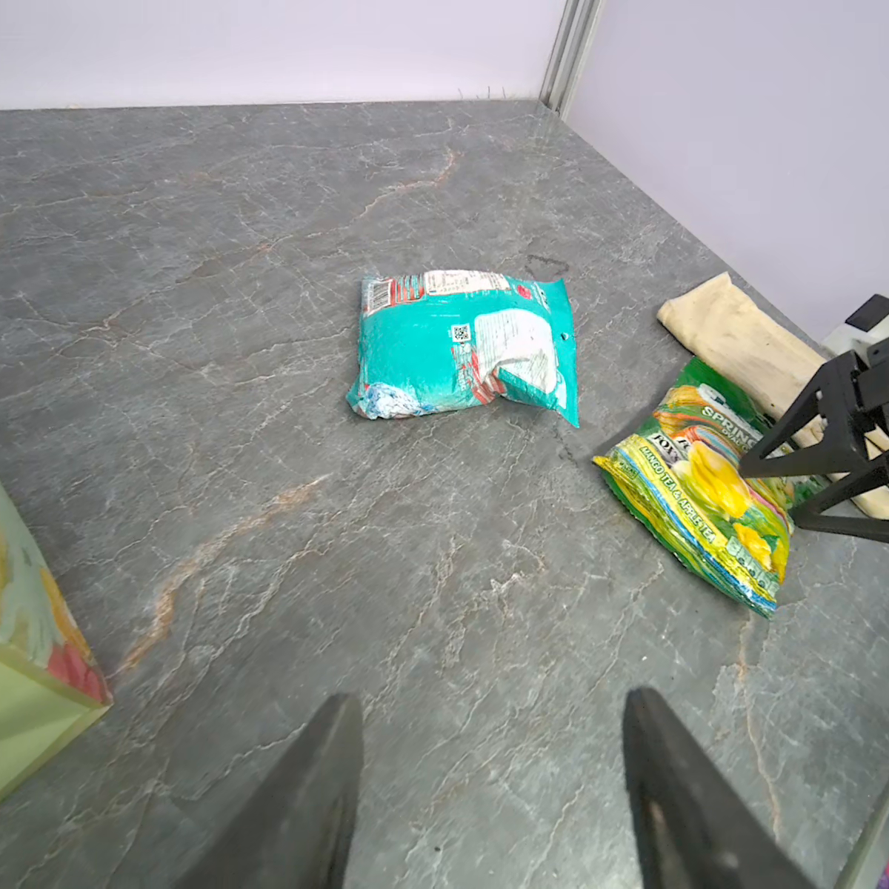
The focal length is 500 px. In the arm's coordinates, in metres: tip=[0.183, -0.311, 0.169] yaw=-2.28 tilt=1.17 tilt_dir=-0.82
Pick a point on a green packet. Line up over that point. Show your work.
Green packet: at (714, 513)
Going straight down, the gripper lands at: (383, 815)
Gap right in the picture ≈ 0.185 m
Gap up in the picture ≈ 0.143 m
Picture right, in the arm's axes = (cos(yaw), sin(yaw)) = (cos(-2.28), sin(-2.28)) = (-0.651, -0.759)
Picture up, in the arm's axes = (-sin(yaw), cos(yaw)) = (0.759, -0.651)
Move = gap right × picture right + gap up × picture up = 0.185 × (-0.651, -0.759) + 0.143 × (0.759, -0.651) = (-0.012, -0.234) m
Goal = tip + move = (0.183, -0.311) + (-0.012, -0.234) = (0.171, -0.545) m
Distance to move = √((-0.012)² + (-0.234)²) = 0.234 m
Lined up to begin with (within 0.02 m)? 0.234 ≥ 0.02, so no
